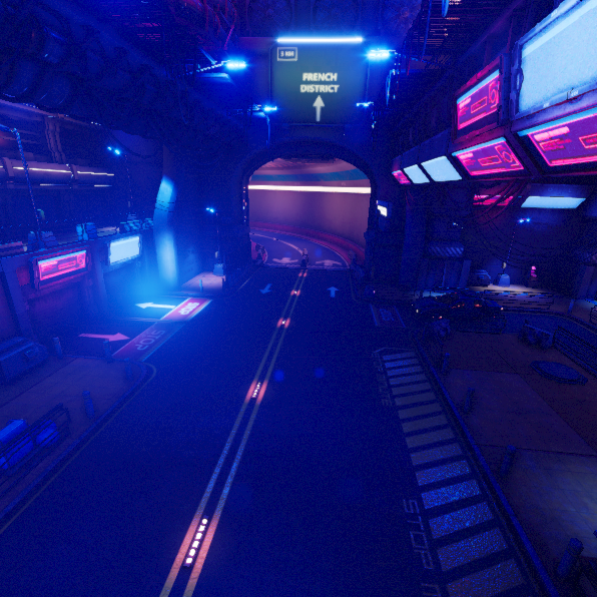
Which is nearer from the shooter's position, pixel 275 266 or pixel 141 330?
pixel 141 330

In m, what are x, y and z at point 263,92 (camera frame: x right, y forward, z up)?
(-2.81, 26.50, 16.71)

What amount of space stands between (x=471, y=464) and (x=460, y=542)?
9.31ft

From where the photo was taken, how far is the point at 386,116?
851 inches

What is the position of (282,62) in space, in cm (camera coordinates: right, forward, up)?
(-119, 2514, 1815)

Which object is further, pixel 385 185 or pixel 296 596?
pixel 385 185

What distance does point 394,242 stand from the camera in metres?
28.4

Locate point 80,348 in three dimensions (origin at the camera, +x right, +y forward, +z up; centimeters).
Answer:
(-1123, 1658, -258)

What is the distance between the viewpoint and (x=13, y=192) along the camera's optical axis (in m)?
20.5

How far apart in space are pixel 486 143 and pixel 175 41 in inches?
386

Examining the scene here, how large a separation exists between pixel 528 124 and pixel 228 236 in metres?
25.3

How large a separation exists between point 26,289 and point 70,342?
3.42 metres

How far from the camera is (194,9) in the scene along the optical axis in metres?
19.1

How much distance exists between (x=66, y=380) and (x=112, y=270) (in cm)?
1052

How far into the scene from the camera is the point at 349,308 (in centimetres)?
2330

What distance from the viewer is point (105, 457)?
32.6 ft

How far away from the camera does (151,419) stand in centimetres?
1162

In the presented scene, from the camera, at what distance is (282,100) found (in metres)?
25.9

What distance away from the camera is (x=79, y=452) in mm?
10105

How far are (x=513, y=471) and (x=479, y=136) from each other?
10373 mm

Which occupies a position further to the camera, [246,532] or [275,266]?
[275,266]

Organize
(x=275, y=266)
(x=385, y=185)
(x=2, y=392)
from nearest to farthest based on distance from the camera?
1. (x=2, y=392)
2. (x=385, y=185)
3. (x=275, y=266)

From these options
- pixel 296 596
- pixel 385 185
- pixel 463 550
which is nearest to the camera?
pixel 296 596
